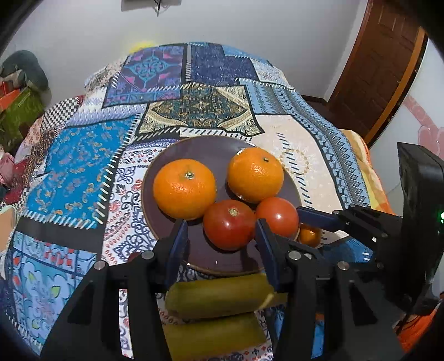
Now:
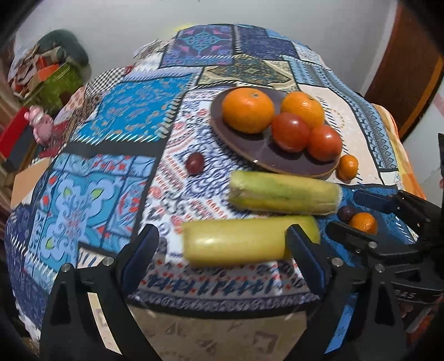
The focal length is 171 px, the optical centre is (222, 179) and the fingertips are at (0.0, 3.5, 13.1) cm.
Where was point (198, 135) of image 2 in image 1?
[135, 221]
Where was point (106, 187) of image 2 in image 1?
[62, 285]
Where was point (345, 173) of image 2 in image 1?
[307, 242]
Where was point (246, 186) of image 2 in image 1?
[181, 308]
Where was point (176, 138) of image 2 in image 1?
[113, 224]
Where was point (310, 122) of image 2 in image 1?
[260, 195]
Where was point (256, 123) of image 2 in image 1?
[192, 212]
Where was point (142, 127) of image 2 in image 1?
[80, 208]
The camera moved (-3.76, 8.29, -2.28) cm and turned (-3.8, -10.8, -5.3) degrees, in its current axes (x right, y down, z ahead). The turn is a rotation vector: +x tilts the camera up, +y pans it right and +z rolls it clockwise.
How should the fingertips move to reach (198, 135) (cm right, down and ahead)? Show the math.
Match in image 1: (135, 221)
Lens distortion: too large to triangulate
Depth by eye ≈ 20.9 cm
Right of the camera ≈ -3.0 cm
Down from the camera ≈ -5.6 cm
From the fingertips = (right, down, depth) - fingertips = (-3.0, -5.6, 20.9) - (0.0, 3.5, 13.1) = (-3.0, -9.1, 7.8) cm
If I closed now, would that point be between the fingertips? no
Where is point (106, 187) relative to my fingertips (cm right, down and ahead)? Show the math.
Match in image 1: (62, 285)
Lens distortion: too large to triangulate
Depth by eye ≈ 15.4 cm
Right of the camera ≈ -12.5 cm
Down from the camera ≈ 0.8 cm
From the fingertips = (right, down, depth) - fingertips = (-12.5, 0.8, 15.4) - (0.0, 3.5, 13.1) = (-12.5, -2.7, 2.3) cm
If I closed now, would that point be between the fingertips? no
